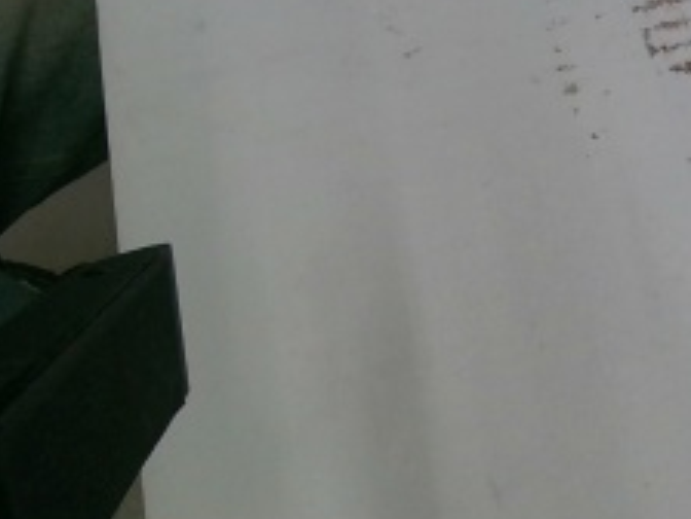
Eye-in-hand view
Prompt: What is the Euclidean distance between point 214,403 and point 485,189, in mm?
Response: 125

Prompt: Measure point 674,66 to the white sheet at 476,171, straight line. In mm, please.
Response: 101

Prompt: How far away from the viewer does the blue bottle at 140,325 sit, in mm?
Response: not in frame

